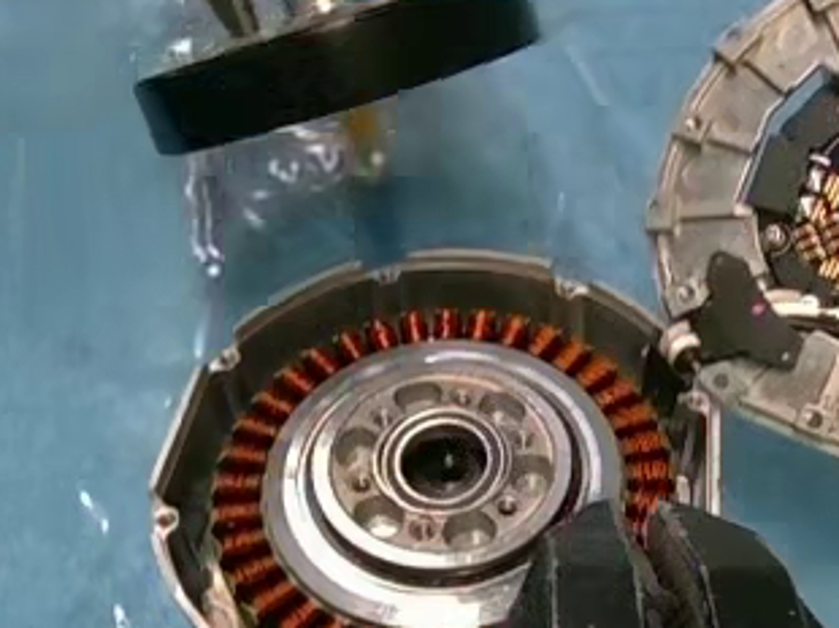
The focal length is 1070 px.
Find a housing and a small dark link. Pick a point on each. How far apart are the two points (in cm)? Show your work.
Housing: pixel (423, 491), depth ≈ 17.6 cm
Small dark link: pixel (745, 315), depth ≈ 18.4 cm
Offset in the image plane ≈ 6.2 cm
Depth offset = 18.4 − 17.6 = 0.8 cm
Straight-line distance = √(offset in the image plane² + depth offset²) = √(6.2² + 0.8²) = 6.3 cm
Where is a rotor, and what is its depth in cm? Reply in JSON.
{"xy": [342, 58], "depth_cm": 18.7}
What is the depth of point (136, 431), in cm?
22.0
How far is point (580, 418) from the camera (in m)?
0.185
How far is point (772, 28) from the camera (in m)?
0.193
